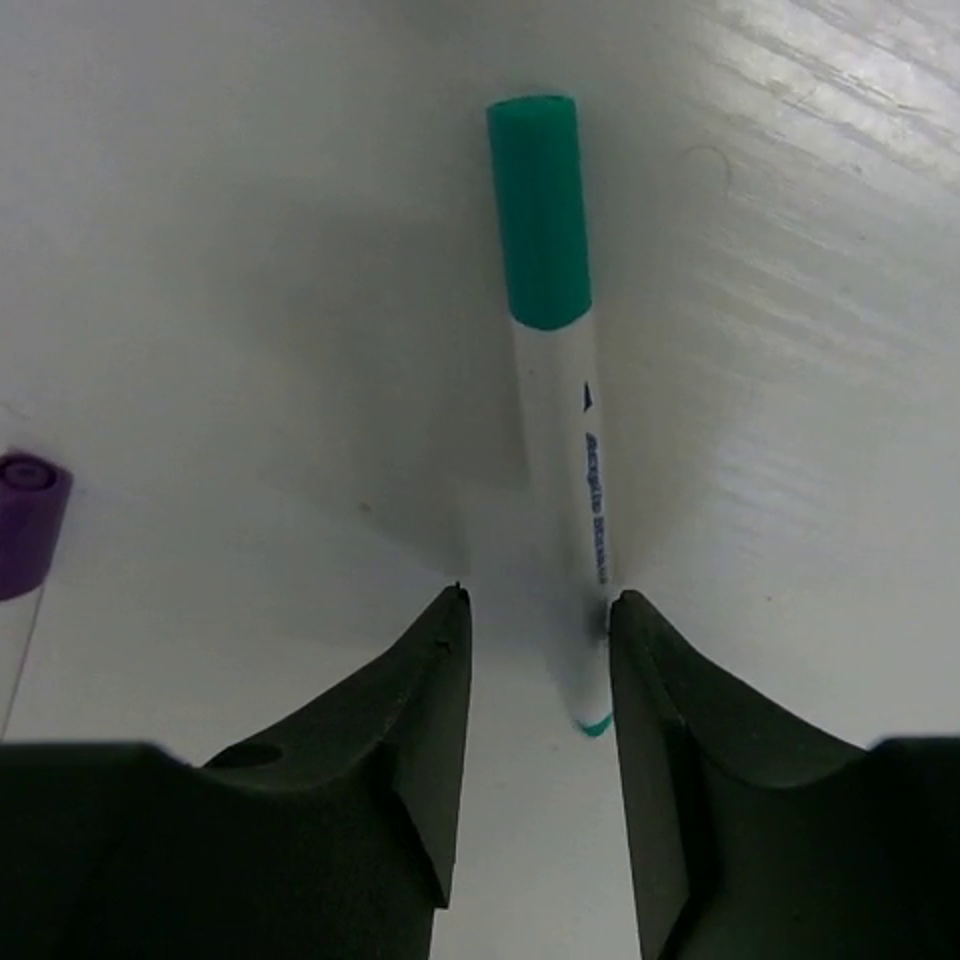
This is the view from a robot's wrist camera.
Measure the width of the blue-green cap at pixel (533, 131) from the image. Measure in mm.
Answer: about 12 millimeters
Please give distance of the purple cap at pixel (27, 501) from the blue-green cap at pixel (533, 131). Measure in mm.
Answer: about 111 millimeters
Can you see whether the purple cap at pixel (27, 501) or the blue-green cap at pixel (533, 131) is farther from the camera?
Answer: the purple cap
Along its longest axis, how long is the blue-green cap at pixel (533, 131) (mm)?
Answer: about 31 millimeters
